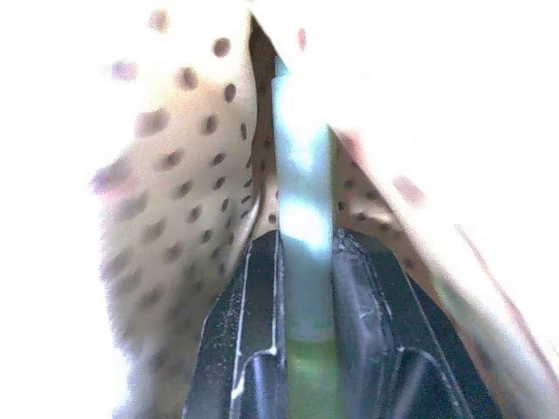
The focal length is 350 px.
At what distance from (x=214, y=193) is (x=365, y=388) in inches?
2.14

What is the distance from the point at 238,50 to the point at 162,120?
0.023m

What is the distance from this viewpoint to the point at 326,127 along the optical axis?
8.3 cm

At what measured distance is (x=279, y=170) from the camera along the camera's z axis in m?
0.086

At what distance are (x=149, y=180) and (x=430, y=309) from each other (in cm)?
5.8

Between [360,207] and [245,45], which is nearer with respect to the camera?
[245,45]

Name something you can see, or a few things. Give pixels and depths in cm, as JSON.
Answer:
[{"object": "pale green marker", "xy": [301, 201], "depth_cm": 8.5}]

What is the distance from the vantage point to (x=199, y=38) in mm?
63

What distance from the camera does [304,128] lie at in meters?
0.083

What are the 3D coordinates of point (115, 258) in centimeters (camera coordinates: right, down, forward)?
(-3.0, 0.9, 6.5)

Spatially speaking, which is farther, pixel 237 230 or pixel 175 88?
pixel 237 230

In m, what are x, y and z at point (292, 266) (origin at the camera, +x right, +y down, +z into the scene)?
(0.004, 0.015, 0.088)

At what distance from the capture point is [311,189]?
0.085 meters

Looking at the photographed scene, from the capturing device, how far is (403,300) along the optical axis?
0.065 m

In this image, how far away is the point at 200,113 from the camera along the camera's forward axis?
2.65 inches

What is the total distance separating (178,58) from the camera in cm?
6.1

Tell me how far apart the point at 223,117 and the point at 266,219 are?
2.00 inches
